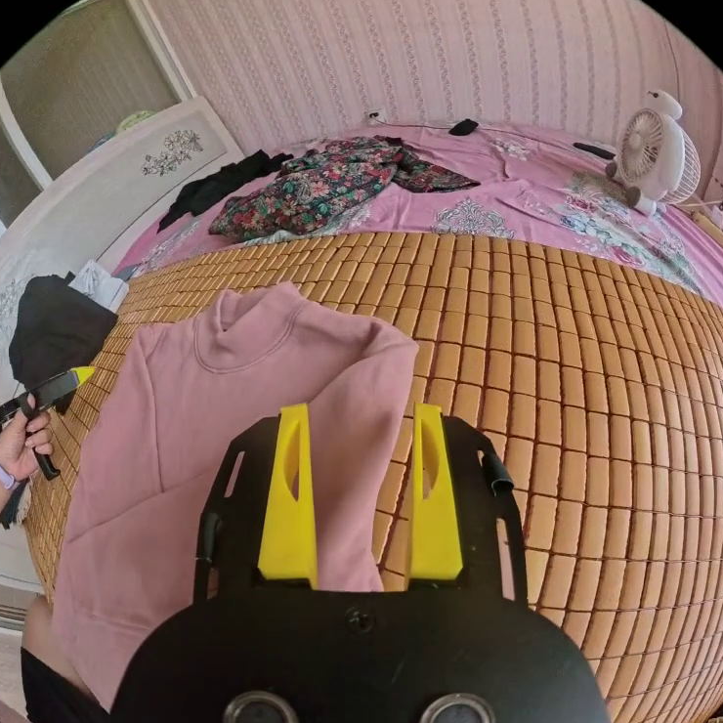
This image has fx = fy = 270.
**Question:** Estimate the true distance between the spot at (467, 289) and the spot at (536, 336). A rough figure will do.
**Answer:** 0.10 m.

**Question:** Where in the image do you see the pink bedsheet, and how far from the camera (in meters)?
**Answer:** (527, 200), 0.43 m

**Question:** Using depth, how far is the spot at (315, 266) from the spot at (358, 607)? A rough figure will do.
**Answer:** 0.44 m.

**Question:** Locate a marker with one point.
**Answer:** Not in the image.

